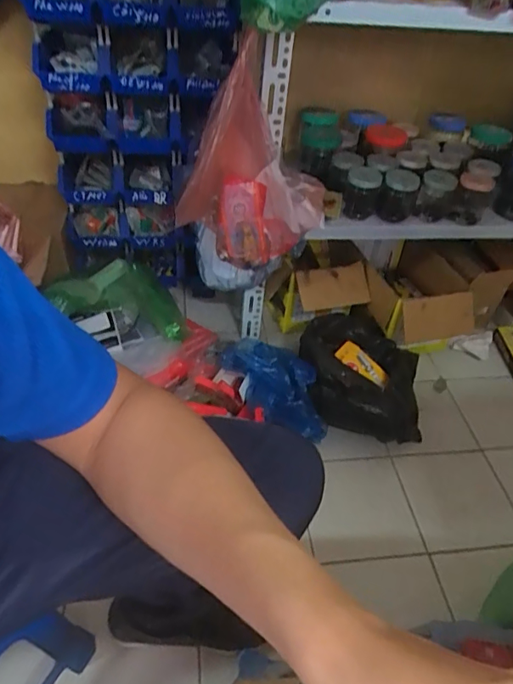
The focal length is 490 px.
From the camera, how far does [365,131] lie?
3.477ft

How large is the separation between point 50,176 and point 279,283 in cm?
60.7

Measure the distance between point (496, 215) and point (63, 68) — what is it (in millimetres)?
894

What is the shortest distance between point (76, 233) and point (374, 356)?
2.438 feet

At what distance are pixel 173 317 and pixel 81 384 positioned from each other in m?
0.692

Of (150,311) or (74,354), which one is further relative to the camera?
(150,311)

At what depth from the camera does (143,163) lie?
43.17 inches

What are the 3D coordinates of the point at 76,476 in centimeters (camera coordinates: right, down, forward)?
(-14.7, 11.0, 39.8)

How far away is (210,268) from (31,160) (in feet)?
1.685

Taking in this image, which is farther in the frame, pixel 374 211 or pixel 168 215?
pixel 168 215

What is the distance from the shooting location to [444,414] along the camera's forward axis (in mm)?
1057

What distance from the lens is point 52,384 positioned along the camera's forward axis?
0.292m

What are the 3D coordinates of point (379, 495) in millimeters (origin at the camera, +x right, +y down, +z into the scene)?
(228, 285, 909)

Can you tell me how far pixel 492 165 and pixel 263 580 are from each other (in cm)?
102.4

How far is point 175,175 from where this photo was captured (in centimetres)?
109.8

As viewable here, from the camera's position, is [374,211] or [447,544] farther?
[374,211]

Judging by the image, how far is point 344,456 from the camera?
0.959 m

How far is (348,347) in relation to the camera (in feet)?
3.483

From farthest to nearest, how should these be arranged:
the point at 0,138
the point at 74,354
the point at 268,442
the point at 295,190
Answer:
the point at 0,138 → the point at 295,190 → the point at 268,442 → the point at 74,354

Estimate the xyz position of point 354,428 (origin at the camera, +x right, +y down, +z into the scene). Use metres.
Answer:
(0.196, 0.174, 0.978)

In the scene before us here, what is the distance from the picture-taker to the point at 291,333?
3.909ft

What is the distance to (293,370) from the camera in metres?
0.930

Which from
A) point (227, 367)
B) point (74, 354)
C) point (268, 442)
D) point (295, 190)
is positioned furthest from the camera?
point (227, 367)
